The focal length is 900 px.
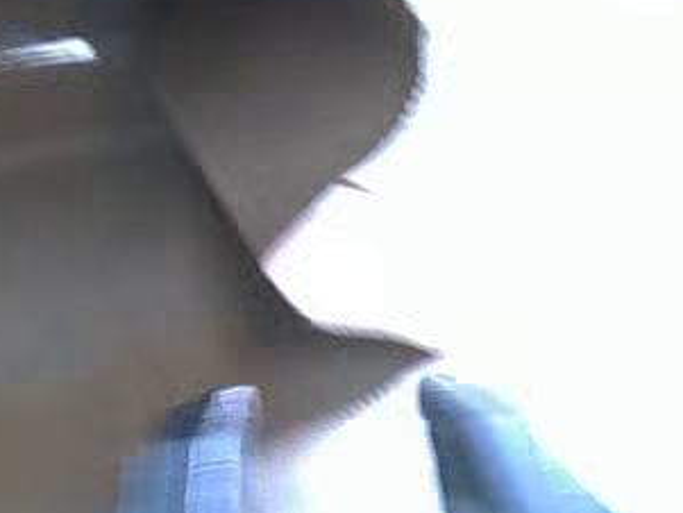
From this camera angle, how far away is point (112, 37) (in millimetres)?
225

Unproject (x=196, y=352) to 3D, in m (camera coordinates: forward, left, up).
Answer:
(0.202, 0.033, -0.022)

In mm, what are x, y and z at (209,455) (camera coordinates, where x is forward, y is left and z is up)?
(78, 12, -18)

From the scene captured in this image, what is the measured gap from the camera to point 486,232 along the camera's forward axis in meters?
0.269

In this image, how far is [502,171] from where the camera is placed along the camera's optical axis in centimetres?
29.4

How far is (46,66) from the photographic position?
0.728 feet

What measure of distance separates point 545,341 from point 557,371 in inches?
0.40

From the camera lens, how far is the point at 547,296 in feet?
0.827

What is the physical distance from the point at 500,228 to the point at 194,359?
4.41 inches

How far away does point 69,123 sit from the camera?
0.765 feet

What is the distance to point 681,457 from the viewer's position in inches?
8.45

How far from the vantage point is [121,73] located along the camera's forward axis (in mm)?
232

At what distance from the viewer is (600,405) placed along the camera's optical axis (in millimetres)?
224

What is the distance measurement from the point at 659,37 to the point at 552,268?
158mm

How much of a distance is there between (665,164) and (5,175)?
8.18 inches

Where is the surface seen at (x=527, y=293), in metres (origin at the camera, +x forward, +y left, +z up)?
(0.252, -0.050, -0.011)
